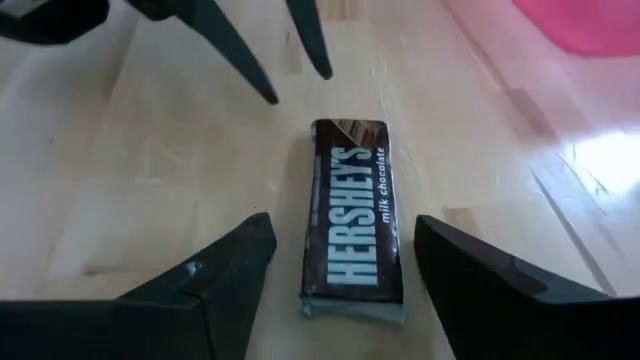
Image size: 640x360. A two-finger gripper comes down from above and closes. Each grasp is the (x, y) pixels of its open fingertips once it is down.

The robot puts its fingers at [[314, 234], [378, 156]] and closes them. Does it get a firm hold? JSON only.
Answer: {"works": false, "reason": "too_narrow"}

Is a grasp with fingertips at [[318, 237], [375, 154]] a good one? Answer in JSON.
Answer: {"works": false, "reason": "too_narrow"}

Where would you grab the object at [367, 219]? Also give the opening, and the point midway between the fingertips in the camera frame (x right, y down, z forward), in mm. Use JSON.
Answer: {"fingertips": [[275, 205], [421, 212]], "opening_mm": 50, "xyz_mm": [10, 10, 111]}

